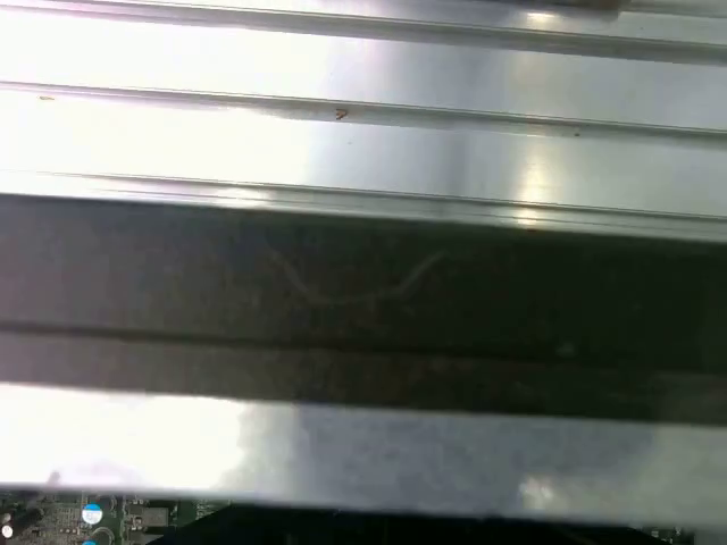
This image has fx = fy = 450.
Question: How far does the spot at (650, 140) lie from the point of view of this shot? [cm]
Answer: Approximately 20.8 cm.

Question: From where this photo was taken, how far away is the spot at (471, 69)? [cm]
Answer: 20.8 cm from the camera.

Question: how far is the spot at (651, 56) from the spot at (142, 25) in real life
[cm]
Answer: approx 23.8 cm

